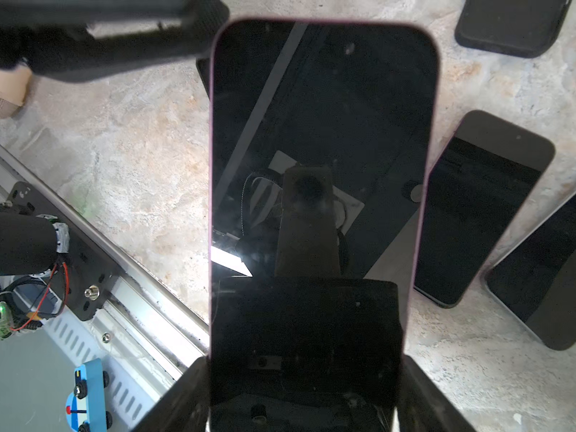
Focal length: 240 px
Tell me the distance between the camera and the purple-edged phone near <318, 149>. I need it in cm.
The scene depth at the purple-edged phone near <318, 149> is 8.2 cm.
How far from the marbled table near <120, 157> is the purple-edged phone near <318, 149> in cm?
Measured point to point, the purple-edged phone near <318, 149> and the marbled table near <120, 157> are 31.3 cm apart.
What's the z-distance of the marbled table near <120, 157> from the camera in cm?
The z-distance from the camera to the marbled table near <120, 157> is 30.7 cm.
